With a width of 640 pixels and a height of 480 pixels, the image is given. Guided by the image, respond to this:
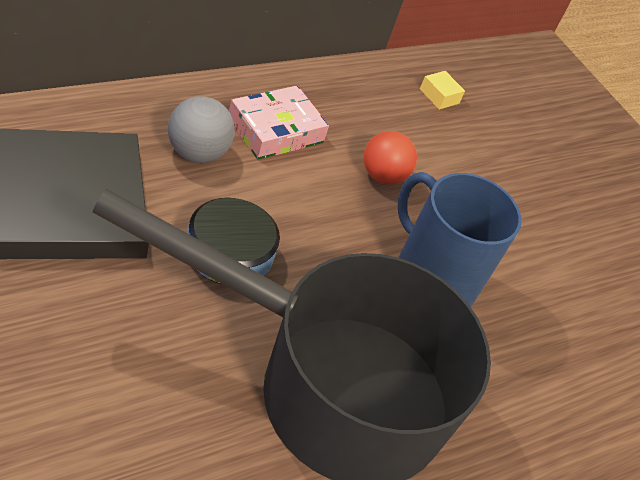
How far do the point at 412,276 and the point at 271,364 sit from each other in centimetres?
14.4

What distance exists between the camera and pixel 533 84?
114.2 centimetres

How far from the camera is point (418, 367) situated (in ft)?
2.61

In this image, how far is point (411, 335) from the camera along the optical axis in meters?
0.80

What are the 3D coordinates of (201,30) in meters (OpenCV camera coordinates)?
(-0.188, -0.333, 1.395)

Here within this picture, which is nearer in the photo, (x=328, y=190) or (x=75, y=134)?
(x=75, y=134)

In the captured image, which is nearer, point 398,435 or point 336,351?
point 398,435

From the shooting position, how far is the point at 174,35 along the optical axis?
1378 mm

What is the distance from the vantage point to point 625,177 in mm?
1062

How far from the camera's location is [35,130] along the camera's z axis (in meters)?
0.84

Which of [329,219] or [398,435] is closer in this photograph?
[398,435]

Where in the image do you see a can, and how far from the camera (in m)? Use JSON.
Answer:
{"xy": [237, 232], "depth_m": 0.805}

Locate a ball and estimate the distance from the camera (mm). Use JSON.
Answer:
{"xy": [201, 129], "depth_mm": 851}

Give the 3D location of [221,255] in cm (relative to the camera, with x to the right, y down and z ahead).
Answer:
(-7.7, 1.2, 69.0)

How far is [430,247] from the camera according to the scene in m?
0.80

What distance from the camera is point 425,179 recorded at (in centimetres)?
82.9

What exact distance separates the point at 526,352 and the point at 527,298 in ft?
0.23

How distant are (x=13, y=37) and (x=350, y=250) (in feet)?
2.19

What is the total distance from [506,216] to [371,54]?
1.188 feet
